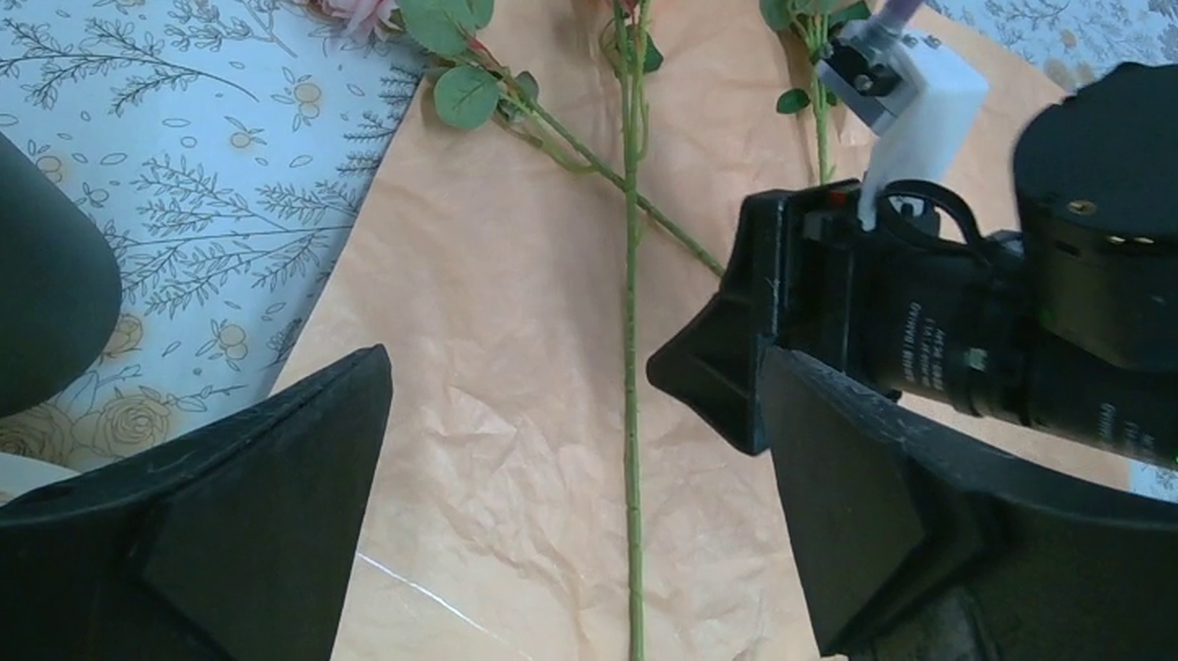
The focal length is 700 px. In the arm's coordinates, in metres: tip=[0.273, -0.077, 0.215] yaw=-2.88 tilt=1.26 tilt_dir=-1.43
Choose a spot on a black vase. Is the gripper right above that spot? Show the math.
Black vase: pixel (5, 266)
Going straight down, the gripper lands at: (430, 457)
Error right in the picture: about -0.144 m
Error up in the picture: about 0.041 m
Picture right, in the arm's axes = (cos(yaw), sin(yaw)) = (cos(-2.88), sin(-2.88)) = (-0.966, -0.259)
Picture up, in the arm's axes = (-sin(yaw), cos(yaw)) = (0.259, -0.966)
Move = error right * picture right + error up * picture up = -0.144 * (-0.966, -0.259) + 0.041 * (0.259, -0.966) = (0.150, -0.002) m
New position = tip + move = (0.273, -0.077) + (0.150, -0.002) = (0.423, -0.079) m
Distance to move = sqrt(0.150^2 + (-0.002)^2) = 0.150 m
Lined up (within 0.02 m)? 0.150 >= 0.02, so no
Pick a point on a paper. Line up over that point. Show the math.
Paper: pixel (474, 282)
Going straight down, the gripper lands at: (430, 457)
Error right in the picture: about 0.016 m
Error up in the picture: about 0.087 m
Picture right, in the arm's axes = (cos(yaw), sin(yaw)) = (cos(-2.88), sin(-2.88)) = (-0.966, -0.259)
Picture up, in the arm's axes = (-sin(yaw), cos(yaw)) = (0.259, -0.966)
Move = error right * picture right + error up * picture up = 0.016 * (-0.966, -0.259) + 0.087 * (0.259, -0.966) = (0.007, -0.088) m
New position = tip + move = (0.273, -0.077) + (0.007, -0.088) = (0.280, -0.165) m
Distance to move = sqrt(0.007^2 + (-0.088)^2) = 0.088 m
Lined up before the move (within 0.02 m)? 0.088 >= 0.02, so no
